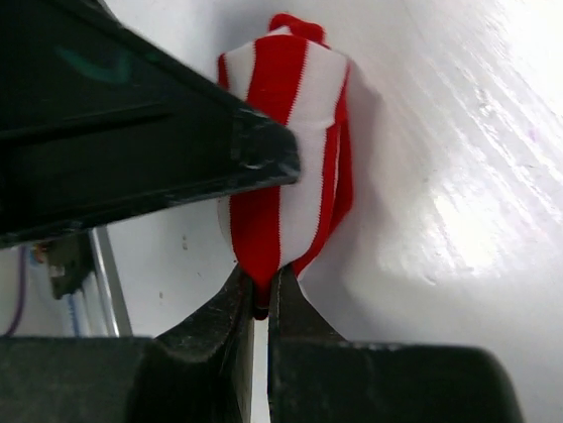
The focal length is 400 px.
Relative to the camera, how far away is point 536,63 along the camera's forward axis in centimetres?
10.2

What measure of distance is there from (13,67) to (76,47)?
14 mm

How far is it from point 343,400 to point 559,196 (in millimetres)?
95

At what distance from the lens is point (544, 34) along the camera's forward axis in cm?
10.1

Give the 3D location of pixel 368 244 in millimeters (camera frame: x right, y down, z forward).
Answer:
(30, 11, 136)

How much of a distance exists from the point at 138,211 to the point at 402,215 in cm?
8.0

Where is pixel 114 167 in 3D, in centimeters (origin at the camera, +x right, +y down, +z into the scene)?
(-4.1, -1.1, 9.7)

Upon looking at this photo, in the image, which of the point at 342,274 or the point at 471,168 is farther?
the point at 342,274

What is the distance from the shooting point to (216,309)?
0.093 metres

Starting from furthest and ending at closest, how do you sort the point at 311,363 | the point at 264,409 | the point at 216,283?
the point at 216,283, the point at 264,409, the point at 311,363

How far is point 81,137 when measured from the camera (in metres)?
0.094

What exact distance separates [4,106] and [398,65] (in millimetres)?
111

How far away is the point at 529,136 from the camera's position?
103 mm

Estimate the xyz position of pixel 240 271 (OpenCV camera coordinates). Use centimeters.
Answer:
(-1.3, 1.9, 12.3)

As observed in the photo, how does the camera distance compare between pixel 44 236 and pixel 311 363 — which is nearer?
pixel 311 363

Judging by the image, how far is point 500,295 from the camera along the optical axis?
107mm

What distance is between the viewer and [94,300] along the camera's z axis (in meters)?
0.302

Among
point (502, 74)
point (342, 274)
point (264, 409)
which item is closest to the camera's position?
point (264, 409)

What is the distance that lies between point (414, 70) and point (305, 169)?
48 mm

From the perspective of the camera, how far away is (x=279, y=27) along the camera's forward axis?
127mm

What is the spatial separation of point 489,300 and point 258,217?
0.225 ft

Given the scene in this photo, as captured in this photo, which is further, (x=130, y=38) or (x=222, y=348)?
(x=130, y=38)

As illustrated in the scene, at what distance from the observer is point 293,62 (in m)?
0.114
